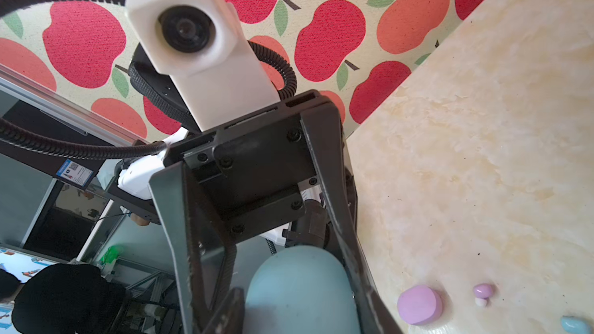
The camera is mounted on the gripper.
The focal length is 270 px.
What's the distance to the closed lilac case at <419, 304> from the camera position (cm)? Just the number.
36.8
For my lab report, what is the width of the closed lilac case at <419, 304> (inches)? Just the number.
2.4
